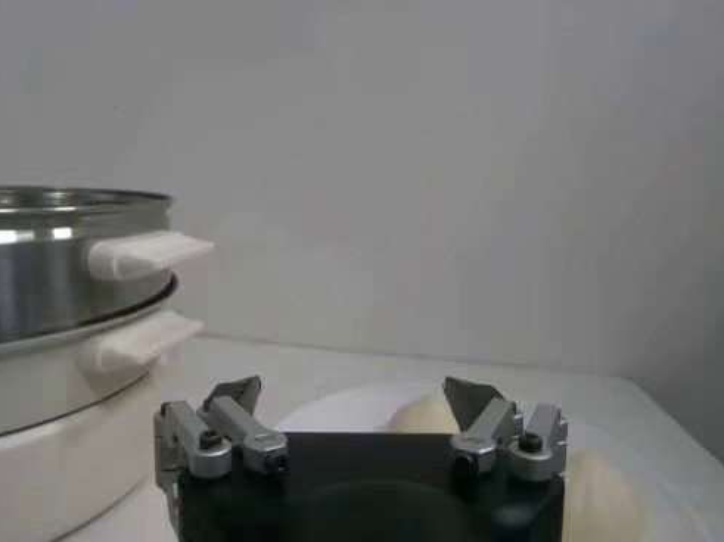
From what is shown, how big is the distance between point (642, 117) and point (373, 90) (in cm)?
31.1

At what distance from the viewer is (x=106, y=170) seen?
67.5 centimetres

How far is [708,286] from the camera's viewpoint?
0.60 meters

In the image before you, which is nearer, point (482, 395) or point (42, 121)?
point (482, 395)

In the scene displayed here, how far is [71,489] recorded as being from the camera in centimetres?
29.8

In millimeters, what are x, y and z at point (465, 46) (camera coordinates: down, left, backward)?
(-266, -121, -579)

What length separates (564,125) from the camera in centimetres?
58.2

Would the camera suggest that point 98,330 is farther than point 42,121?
No

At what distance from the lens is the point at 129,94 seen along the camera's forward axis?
651 millimetres

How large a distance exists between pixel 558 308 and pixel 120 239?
1.715 ft

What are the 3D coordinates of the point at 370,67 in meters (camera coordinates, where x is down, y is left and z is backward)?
(-0.254, -0.010, -0.601)

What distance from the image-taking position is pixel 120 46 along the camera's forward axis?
2.101 ft

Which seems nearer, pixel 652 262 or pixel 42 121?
pixel 652 262

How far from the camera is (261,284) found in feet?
2.21

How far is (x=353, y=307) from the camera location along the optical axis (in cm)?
66.1

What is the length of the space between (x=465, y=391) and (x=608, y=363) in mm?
513

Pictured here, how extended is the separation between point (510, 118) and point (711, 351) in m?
0.38

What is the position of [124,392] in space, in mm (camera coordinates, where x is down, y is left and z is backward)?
(85, 167, -327)

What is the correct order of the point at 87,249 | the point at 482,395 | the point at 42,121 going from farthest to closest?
the point at 42,121
the point at 87,249
the point at 482,395

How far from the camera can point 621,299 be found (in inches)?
24.17

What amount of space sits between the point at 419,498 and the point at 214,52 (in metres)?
0.64

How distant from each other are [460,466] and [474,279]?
49.9 cm

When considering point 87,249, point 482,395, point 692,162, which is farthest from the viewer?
point 692,162
